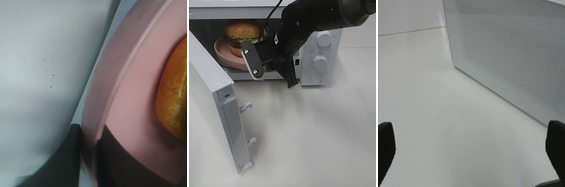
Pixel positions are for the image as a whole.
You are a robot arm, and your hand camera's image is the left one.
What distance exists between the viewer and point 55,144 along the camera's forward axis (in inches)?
9.54

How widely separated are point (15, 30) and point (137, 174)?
0.162 meters

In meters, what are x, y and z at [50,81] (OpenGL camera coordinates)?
(-0.047, 0.013, -0.214)

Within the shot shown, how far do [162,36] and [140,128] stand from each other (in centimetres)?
7.4

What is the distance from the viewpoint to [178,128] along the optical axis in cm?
16.0

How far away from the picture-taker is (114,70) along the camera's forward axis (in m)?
0.082

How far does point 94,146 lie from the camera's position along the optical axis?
9.2 cm

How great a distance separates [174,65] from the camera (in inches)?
5.90

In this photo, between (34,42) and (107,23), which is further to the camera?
(107,23)

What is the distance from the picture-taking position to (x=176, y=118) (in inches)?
6.11

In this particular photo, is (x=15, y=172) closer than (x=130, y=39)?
No

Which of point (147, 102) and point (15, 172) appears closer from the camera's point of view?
point (147, 102)

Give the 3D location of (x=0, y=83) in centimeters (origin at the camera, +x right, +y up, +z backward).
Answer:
(-8.7, 0.9, -17.9)

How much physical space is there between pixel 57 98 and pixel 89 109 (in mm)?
134

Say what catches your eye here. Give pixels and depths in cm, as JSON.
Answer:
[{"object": "plate", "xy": [134, 97], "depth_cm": 14.6}, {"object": "burger", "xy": [180, 89], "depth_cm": 14.7}]

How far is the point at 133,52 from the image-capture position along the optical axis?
7.7 cm

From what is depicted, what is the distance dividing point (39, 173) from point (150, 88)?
112mm

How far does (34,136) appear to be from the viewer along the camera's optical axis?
0.710ft
